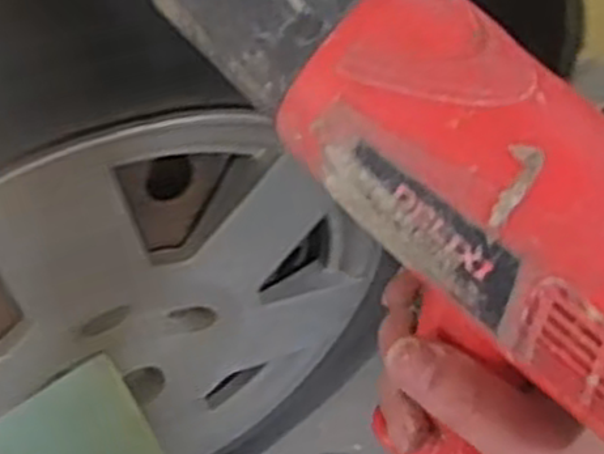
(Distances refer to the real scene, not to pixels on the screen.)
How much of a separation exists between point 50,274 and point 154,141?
0.327 feet

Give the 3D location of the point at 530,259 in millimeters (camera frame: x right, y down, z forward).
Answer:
(62, 9, 257)

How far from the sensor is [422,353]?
0.316m

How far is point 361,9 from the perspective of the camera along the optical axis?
0.270m

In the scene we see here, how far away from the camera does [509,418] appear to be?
1.016 feet

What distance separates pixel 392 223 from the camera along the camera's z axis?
27.4 cm

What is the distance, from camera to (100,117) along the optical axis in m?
0.480

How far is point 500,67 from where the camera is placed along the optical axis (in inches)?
10.54

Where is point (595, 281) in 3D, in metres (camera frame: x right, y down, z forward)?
(0.080, 0.015, 0.255)

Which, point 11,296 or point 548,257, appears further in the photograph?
point 11,296

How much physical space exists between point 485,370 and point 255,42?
0.130 meters

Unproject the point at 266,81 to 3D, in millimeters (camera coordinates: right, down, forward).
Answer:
(-11, -43, 283)

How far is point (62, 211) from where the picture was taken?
509mm

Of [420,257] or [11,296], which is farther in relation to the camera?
[11,296]

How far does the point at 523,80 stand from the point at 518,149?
0.073 ft

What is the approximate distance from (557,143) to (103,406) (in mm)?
456

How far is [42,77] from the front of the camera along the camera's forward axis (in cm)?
45.7

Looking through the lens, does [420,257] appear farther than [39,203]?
No

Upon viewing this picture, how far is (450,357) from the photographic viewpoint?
0.314m

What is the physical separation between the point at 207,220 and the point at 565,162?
35.4 centimetres

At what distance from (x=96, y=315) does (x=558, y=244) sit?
0.385 metres
